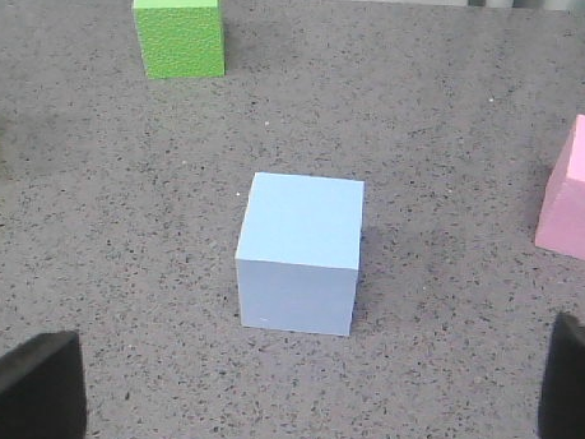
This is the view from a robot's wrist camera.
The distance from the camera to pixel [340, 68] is 510 mm.
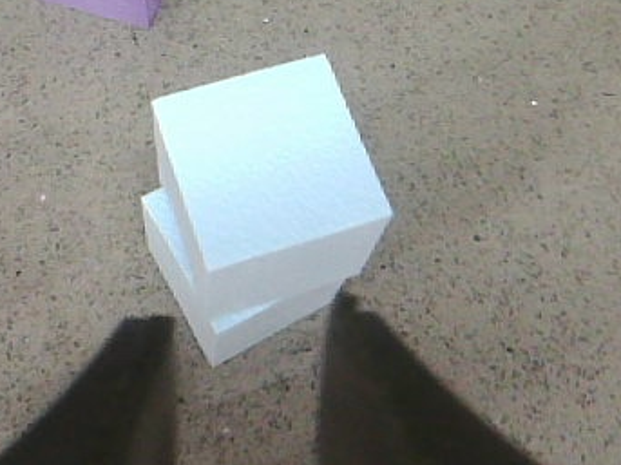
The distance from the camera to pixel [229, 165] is 270 mm.
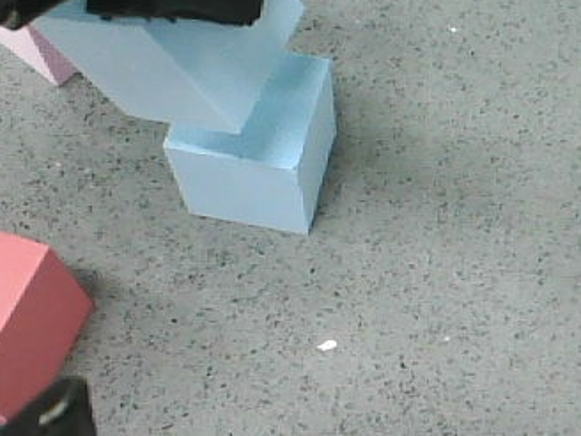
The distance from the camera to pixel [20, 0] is 250 mm.
